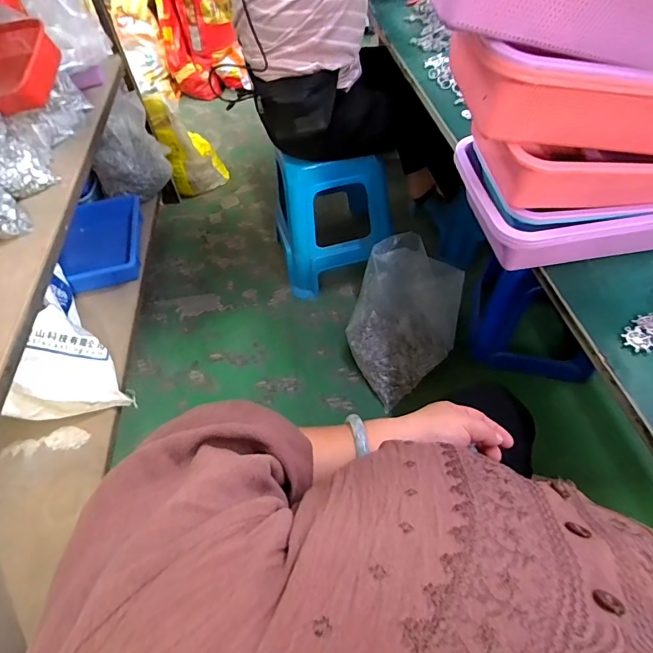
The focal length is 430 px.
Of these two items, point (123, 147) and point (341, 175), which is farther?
point (123, 147)

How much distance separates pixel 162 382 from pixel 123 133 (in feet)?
2.787

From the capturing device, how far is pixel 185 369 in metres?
1.390

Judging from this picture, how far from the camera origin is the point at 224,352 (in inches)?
55.82

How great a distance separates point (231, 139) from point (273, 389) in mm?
1451

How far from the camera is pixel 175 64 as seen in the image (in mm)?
2363

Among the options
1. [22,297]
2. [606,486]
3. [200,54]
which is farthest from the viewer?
[200,54]

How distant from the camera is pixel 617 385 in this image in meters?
0.483

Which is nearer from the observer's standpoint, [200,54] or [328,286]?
[328,286]

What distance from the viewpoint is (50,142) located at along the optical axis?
106.8cm

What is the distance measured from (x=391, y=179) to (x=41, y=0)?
3.706 ft

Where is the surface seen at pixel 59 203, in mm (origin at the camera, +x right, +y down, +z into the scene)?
(-619, -284, 988)

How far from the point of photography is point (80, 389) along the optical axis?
1017 millimetres

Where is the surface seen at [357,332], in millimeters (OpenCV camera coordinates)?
(94, 19, 1277)

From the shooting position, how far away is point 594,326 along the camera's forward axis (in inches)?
20.25

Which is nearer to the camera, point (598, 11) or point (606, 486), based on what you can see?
point (598, 11)

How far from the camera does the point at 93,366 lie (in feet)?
3.419

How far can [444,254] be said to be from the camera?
1.646 m

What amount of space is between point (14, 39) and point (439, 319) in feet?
4.377

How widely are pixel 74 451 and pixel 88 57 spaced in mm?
1056

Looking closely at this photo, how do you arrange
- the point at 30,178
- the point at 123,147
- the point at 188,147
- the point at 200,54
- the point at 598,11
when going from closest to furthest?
1. the point at 598,11
2. the point at 30,178
3. the point at 123,147
4. the point at 188,147
5. the point at 200,54

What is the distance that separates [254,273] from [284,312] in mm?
222

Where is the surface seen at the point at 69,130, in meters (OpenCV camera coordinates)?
(-0.693, -0.527, 1.148)
